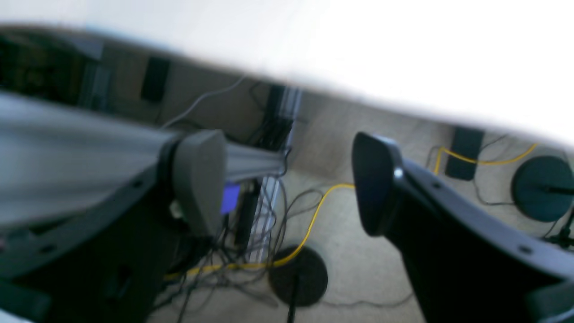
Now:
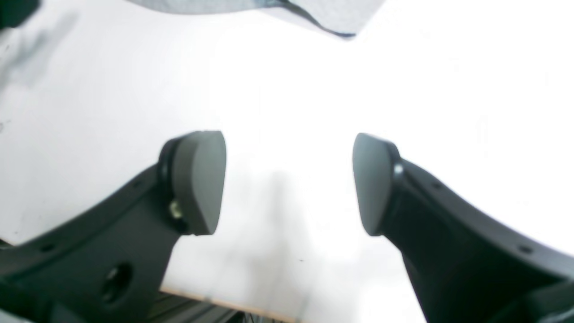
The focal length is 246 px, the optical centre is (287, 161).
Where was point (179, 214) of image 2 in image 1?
on the gripper
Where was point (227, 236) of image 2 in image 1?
[267, 16]
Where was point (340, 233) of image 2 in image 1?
[398, 17]
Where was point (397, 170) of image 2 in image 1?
on the gripper
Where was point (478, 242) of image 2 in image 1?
on the gripper
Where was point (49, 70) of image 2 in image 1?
out of view
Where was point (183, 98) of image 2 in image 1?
out of view
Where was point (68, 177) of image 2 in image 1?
out of view
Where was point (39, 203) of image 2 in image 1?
out of view
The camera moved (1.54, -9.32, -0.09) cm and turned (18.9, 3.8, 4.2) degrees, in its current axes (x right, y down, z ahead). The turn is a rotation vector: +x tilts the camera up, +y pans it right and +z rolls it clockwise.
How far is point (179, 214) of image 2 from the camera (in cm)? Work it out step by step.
Match in image 1: it moves with the camera, so can't triangulate
Depth by eye ≈ 7.7 cm
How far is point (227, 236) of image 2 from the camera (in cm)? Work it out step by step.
Match in image 1: (267, 16)
Lens distortion: small
Corrected for the turn = (267, 16) rotated by (-18.9, -3.8, -4.2) degrees = (247, 112)
Shift in y = 112 − 236 = -124 px
Pixels from centre = 112 − 161 = -49 px
Depth = (focal length × move down − pixels from centre × move ahead) ÷ shift = (246 × (-9.32) − (-49) × (-0.09)) ÷ (-124) = (-2292.72 − 4.41) ÷ (-124) = -2297.13 ÷ (-124) = 18.5 cm
